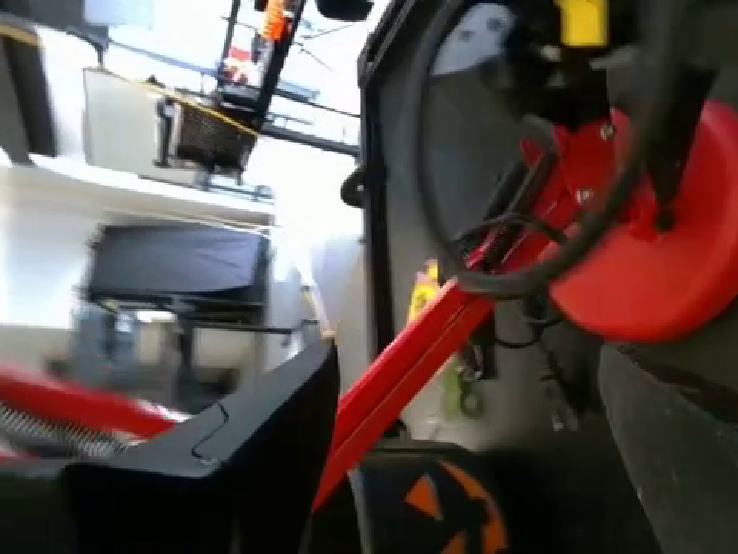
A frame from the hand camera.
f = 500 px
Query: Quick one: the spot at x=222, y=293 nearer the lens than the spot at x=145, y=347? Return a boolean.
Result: False
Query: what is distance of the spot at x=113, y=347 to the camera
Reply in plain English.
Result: Measured from the camera, the spot at x=113, y=347 is 3.45 m away.
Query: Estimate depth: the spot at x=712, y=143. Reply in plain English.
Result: The range from the camera to the spot at x=712, y=143 is 0.23 m.
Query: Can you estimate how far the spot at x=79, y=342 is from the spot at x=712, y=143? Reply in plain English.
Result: The distance of the spot at x=712, y=143 from the spot at x=79, y=342 is about 3.79 m.
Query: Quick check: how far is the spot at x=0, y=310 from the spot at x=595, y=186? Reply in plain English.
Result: The vector from the spot at x=0, y=310 to the spot at x=595, y=186 has a length of 4.42 m.
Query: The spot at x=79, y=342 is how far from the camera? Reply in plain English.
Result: From the viewpoint of this photo, the spot at x=79, y=342 is 3.38 m away.
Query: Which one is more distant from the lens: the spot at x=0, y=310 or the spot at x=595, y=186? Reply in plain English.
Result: When the spot at x=0, y=310 and the spot at x=595, y=186 are compared by camera distance, the farther is the spot at x=0, y=310.
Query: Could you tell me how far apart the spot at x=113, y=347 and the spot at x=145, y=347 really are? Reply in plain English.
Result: The real-world distance between the spot at x=113, y=347 and the spot at x=145, y=347 is approximately 0.20 m.
